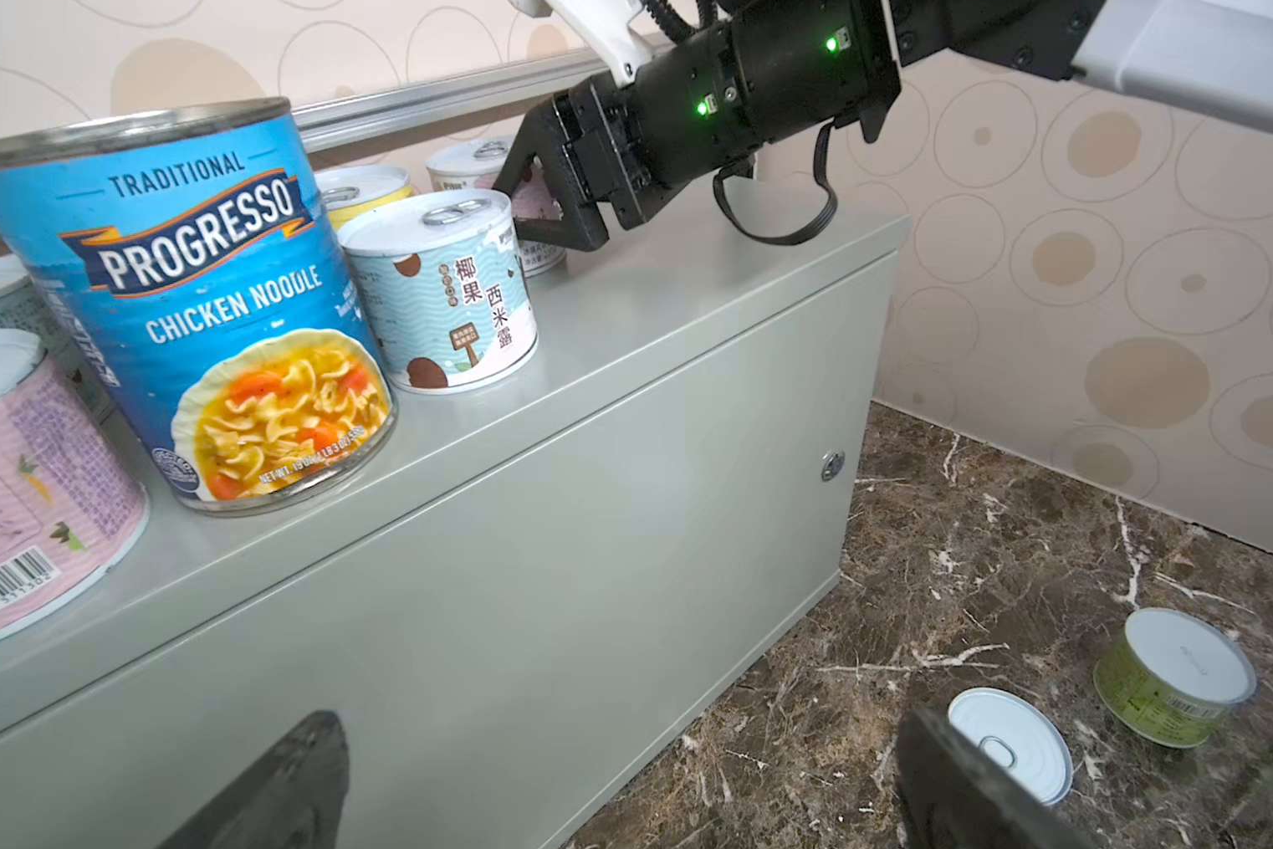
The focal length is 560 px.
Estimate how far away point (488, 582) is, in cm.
26.5
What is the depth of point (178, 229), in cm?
15.0
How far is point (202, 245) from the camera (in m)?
0.155
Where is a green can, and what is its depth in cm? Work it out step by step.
Position in the image: (1175, 674)
Opposite edges: (1134, 730), (1212, 626)
Size in the image = √((1212 − 1134)² + (730 − 626)²) = 130 px
Actual size ≈ 9.6 cm
Depth = focal length × actual size ÷ size in the image = 560 × 9.6 ÷ 130 = 41.4 cm
